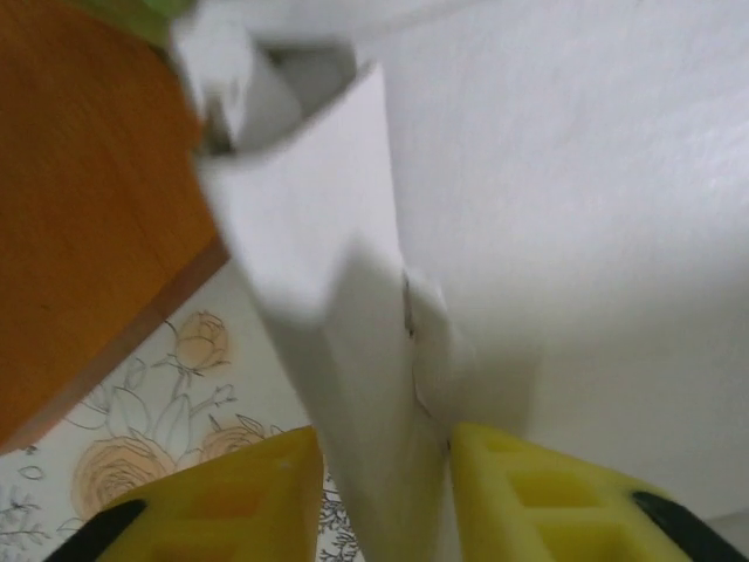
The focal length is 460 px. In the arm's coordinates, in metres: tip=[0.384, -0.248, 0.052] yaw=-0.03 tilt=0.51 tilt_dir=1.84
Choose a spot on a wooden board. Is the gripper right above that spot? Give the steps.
Wooden board: pixel (108, 234)
Spot straight below the gripper: (387, 448)
Error right in the image: about -0.079 m
Error up in the image: about 0.050 m
Image right, in the arm's axes = (cos(yaw), sin(yaw)) = (cos(-0.03), sin(-0.03)) = (1.000, -0.030)
Image up, in the arm's axes = (-sin(yaw), cos(yaw)) = (0.030, 1.000)
Move = error right * image right + error up * image up = -0.079 * (1.000, -0.030) + 0.050 * (0.030, 1.000) = (-0.077, 0.052) m
Goal = tip + move = (0.384, -0.248) + (-0.077, 0.052) = (0.307, -0.196) m
Distance to move = sqrt((-0.077)^2 + 0.052^2) = 0.093 m
Lined up (within 0.02 m)? 0.093 >= 0.02, so no
